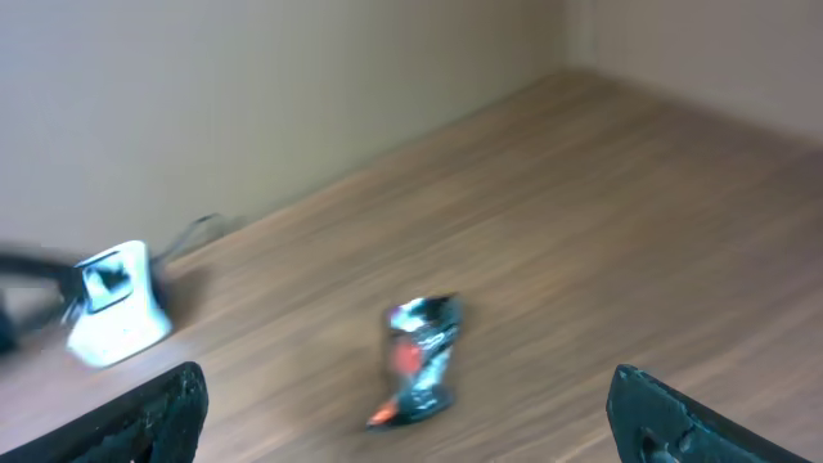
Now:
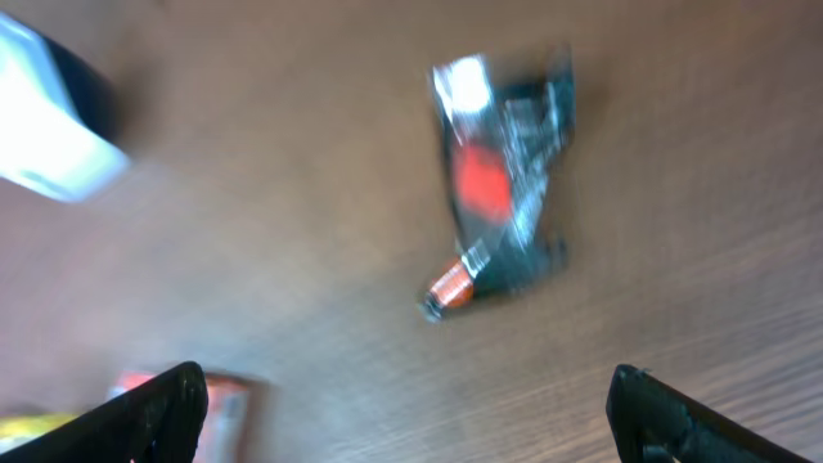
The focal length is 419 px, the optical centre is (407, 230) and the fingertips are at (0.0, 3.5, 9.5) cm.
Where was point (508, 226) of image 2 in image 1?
[418, 378]
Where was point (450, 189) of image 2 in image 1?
[386, 362]
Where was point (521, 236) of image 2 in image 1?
[426, 383]
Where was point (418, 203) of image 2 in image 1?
[362, 374]
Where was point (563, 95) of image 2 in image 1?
[455, 308]
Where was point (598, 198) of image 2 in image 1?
[473, 364]
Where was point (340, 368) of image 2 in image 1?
out of view
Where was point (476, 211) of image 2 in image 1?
[400, 371]
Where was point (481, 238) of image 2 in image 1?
[403, 388]
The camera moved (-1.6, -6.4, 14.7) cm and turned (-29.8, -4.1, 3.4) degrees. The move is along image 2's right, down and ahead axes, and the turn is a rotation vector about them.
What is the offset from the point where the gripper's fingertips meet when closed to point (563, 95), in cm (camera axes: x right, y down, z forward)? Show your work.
In image 1: (455, 308)
Lens distortion: small
Corrected for the turn = (455, 308) rotated by (29.8, 4.1, -3.4) degrees = (487, 79)
Parallax in x = 487 - 563 = -76 px
Pixels from centre = 487 - 407 = 80 px
Depth = (focal length * move right - pixels from centre * move ahead) / parallax = (419 * (-1.6) - 80 * 14.7) / (-76) = (-670.4 - 1176) / (-76) = -1846.4 / (-76) = 24.3 cm
Right of the camera = (x - centre x) * depth / focal length = (563 - 407) * 24.3 / 419 = 9.0 cm
Down from the camera = (y - centre y) * depth / focal length = (95 - 230) * 24.3 / 419 = -7.8 cm
From the fingertips = (right, down, depth) - fingertips = (9.0, -7.8, 24.3) - (0.0, 3.5, 9.5) = (9.0, -11.3, 14.8) cm
If I closed now, would that point be between the fingertips? no
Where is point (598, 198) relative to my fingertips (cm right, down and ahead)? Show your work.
In image 1: (473, 364)
Lens distortion: small
Corrected for the turn = (473, 364) rotated by (29.8, 4.1, -3.4) degrees = (504, 136)
Parallax in x = 504 - 598 = -94 px
Pixels from centre = 504 - 407 = 97 px
Depth = (focal length * move right - pixels from centre * move ahead) / parallax = (419 * (-1.6) - 97 * 14.7) / (-94) = (-670.4 - 1425.9) / (-94) = -2096.3 / (-94) = 22.3 cm
Right of the camera = (x - centre x) * depth / focal length = (598 - 407) * 22.3 / 419 = 10.2 cm
Down from the camera = (y - centre y) * depth / focal length = (198 - 230) * 22.3 / 419 = -1.7 cm
From the fingertips = (right, down, depth) - fingertips = (10.2, -1.7, 22.3) - (0.0, 3.5, 9.5) = (10.2, -5.2, 12.8) cm
If I closed now, would that point be between the fingertips? no
